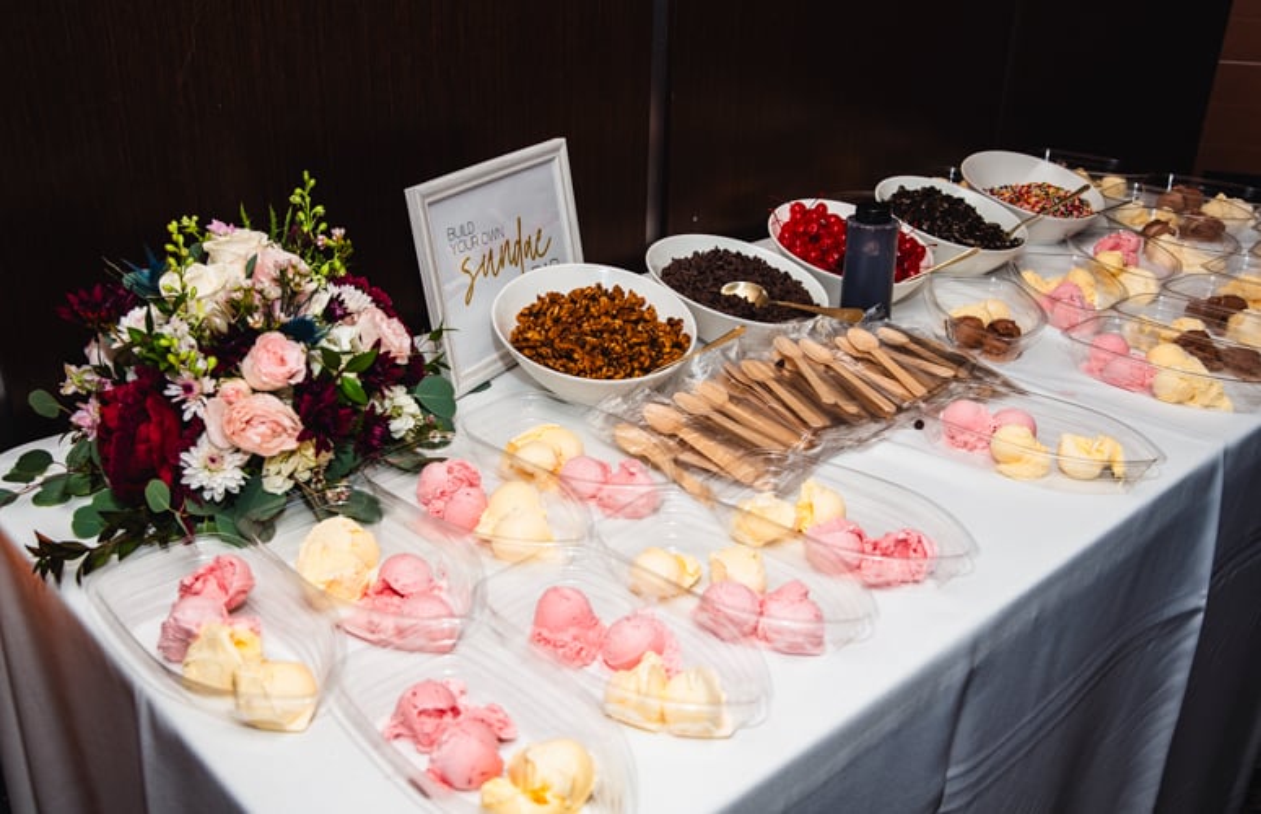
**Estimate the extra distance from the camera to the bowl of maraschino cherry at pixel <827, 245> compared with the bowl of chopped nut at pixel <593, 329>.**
0.26 meters

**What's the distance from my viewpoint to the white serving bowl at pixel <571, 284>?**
1.70 meters

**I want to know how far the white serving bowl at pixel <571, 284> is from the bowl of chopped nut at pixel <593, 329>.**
0.12 meters

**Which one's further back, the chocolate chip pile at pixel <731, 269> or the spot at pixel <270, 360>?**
the chocolate chip pile at pixel <731, 269>

